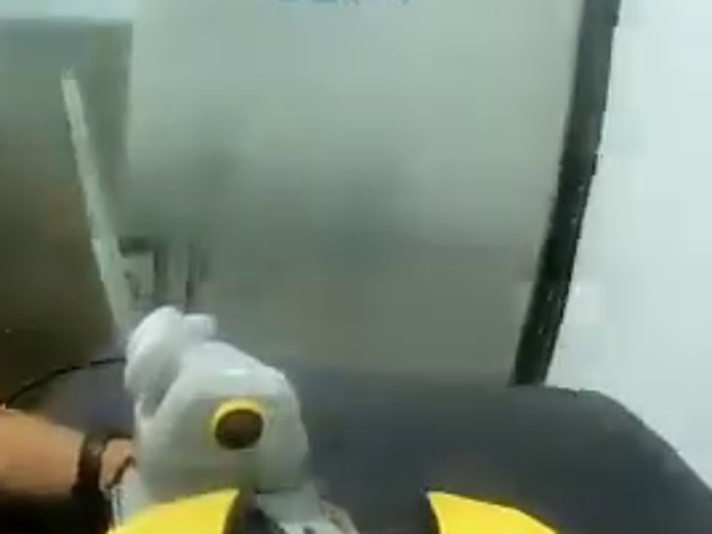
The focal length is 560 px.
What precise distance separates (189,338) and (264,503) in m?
0.087

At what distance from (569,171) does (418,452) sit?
58.4 centimetres

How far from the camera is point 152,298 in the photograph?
93.1 centimetres

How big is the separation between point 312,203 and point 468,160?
10.43 inches

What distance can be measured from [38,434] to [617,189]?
31.96 inches

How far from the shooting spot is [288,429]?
0.243 m

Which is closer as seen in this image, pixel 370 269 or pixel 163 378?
pixel 163 378

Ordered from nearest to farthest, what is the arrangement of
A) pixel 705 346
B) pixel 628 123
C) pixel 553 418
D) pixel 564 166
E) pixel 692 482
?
pixel 692 482 < pixel 705 346 < pixel 553 418 < pixel 628 123 < pixel 564 166

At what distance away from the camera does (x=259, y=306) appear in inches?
37.21

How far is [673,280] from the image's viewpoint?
25.07 inches

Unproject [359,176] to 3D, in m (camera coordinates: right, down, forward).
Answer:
(0.006, -0.144, 0.889)

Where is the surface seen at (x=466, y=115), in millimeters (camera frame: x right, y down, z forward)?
(179, -243, 871)

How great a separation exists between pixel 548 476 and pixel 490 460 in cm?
6.2

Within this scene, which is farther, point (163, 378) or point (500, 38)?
point (500, 38)

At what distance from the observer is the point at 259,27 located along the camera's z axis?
0.807 meters

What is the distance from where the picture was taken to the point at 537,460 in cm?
53.8

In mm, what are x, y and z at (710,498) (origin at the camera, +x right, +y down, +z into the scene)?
(377, 251, 474)

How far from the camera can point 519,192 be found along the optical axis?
0.918m

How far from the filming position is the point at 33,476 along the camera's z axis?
12.07 inches

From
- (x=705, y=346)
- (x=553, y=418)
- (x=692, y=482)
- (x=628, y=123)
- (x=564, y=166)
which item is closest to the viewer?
(x=692, y=482)

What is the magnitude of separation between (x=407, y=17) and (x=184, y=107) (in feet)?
1.253

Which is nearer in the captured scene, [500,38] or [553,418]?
[553,418]

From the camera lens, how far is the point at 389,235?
92.2cm
